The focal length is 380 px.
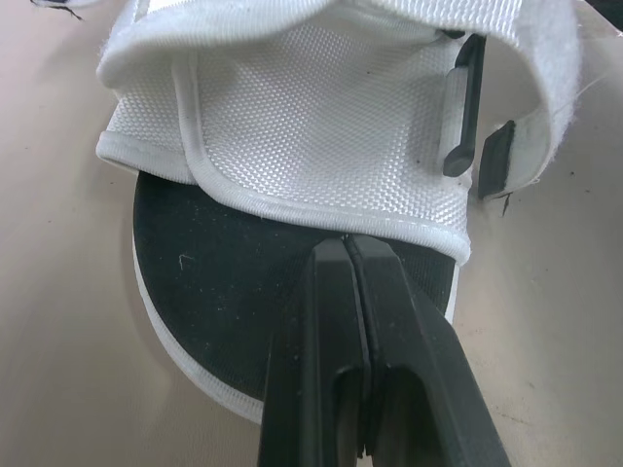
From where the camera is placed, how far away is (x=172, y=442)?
96mm

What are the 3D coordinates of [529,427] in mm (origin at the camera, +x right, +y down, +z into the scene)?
(58, 52, 101)

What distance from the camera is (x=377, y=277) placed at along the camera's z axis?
68 mm

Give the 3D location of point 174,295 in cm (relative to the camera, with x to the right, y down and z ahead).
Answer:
(-3.5, 1.6, 9.8)

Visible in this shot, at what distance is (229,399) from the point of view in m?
0.092

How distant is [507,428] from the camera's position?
0.331 ft

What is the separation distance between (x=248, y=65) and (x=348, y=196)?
49 millimetres

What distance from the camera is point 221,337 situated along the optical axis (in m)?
0.093

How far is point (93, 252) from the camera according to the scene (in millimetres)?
128

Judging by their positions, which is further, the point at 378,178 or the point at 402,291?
the point at 378,178

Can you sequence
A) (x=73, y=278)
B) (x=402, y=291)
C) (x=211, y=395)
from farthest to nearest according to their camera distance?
(x=73, y=278)
(x=211, y=395)
(x=402, y=291)

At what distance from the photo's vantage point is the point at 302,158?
0.109m

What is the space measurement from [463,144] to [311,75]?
0.049 meters

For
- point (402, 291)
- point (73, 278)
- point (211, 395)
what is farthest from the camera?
point (73, 278)

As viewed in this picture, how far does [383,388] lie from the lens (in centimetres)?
5.8

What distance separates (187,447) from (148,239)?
55 millimetres

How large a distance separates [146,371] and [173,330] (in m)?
0.022

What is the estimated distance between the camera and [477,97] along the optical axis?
101mm

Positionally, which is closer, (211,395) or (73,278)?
(211,395)

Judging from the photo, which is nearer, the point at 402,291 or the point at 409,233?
the point at 402,291

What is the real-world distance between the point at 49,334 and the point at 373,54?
0.429 feet

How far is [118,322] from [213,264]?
4.0 centimetres

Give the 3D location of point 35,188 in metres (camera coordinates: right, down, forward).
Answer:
(-0.103, -0.017, 0.141)
